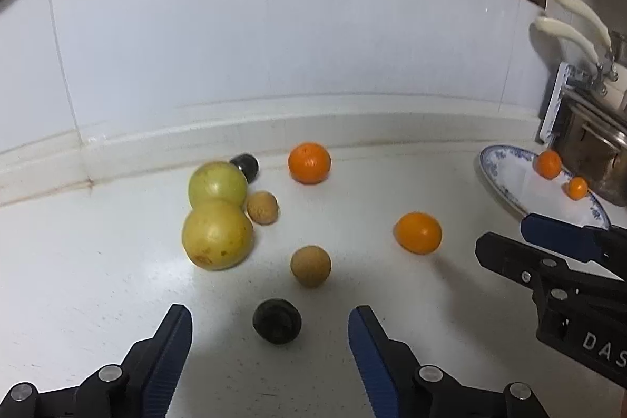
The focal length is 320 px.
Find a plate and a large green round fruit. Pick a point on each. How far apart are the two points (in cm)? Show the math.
Plate: at (509, 171), depth ≈ 32.6 cm
Large green round fruit: at (219, 178), depth ≈ 23.7 cm
Gap in the image plane ≈ 34.4 cm
Depth gap = 32.6 − 23.7 = 8.9 cm
Distance = √(gap in the image plane² + depth gap²) = √(34.4² + 8.9²) = 35.5 cm
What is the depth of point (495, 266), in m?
0.126
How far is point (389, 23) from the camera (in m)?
0.284
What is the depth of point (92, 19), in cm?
22.1
